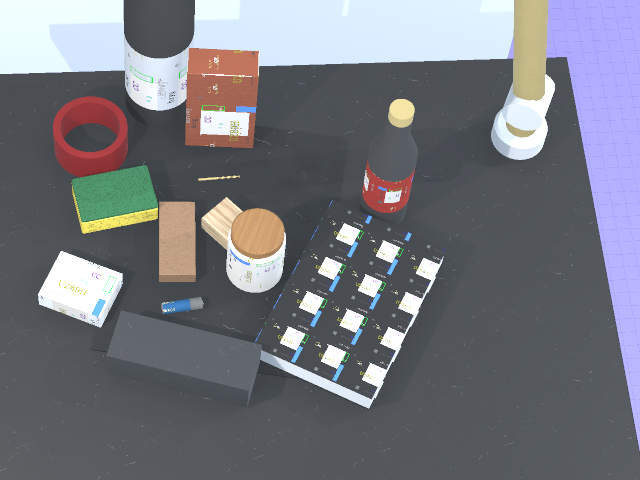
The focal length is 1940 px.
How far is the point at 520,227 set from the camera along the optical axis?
8.246ft

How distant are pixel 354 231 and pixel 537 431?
340mm

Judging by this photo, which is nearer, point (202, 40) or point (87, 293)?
point (87, 293)

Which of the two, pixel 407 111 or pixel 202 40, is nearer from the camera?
pixel 407 111

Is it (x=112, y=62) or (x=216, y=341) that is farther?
(x=112, y=62)

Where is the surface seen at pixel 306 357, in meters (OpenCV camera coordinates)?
(-0.016, 0.143, 2.356)

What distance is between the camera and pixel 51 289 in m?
2.38

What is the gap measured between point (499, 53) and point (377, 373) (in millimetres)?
890

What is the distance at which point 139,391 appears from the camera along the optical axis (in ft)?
7.73

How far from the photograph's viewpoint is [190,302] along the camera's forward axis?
2404mm

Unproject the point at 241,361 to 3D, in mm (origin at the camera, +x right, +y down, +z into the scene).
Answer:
(-94, 146, 2332)

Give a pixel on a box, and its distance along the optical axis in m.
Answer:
(177,242), 2.438 m

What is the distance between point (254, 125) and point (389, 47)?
603 millimetres

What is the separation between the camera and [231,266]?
7.879ft

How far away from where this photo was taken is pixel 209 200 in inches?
98.28

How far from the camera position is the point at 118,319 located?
2348mm

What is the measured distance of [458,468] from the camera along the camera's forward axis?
233.6cm

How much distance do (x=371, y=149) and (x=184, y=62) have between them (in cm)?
26.6

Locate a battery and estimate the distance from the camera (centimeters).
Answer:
[182,305], 240.2 centimeters
